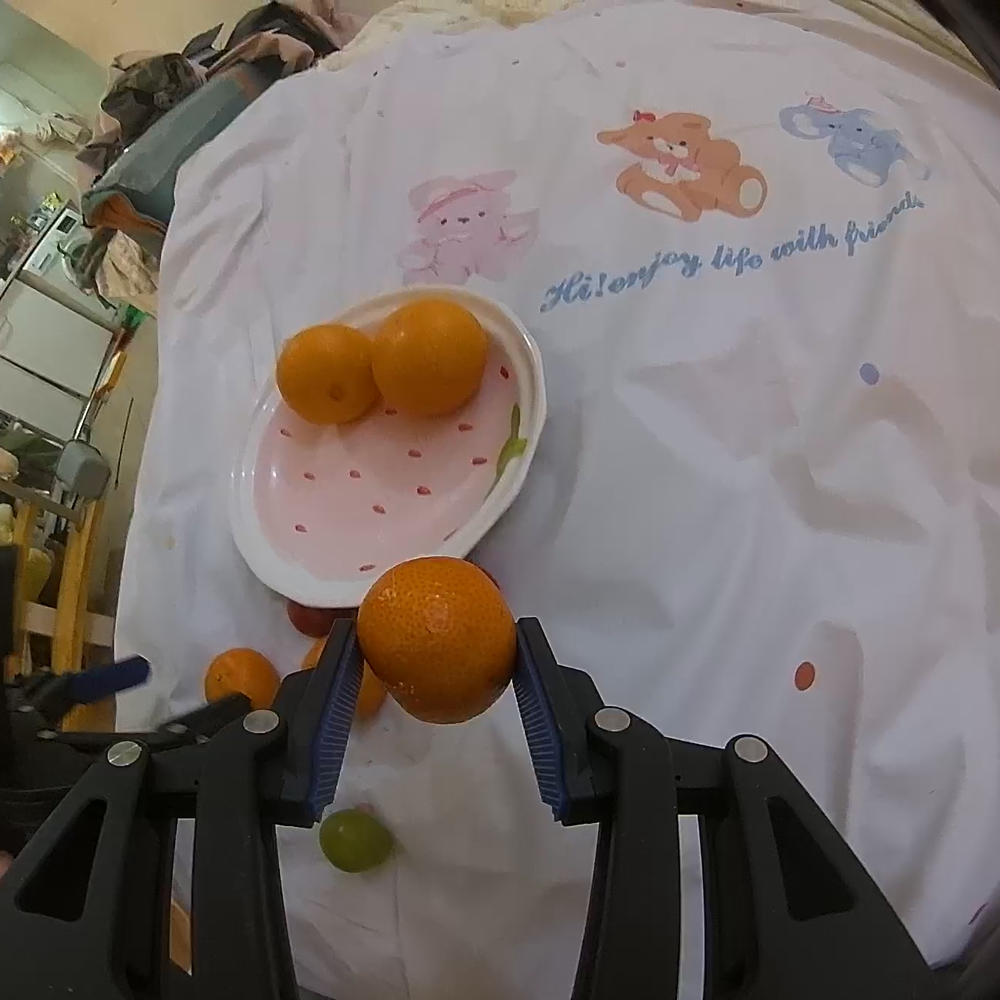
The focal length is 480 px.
The orange seen at (436,630) measures 35 mm across.
Comparing the green grape and the orange seen at (436,630), the smaller distance from the camera belongs to the orange.
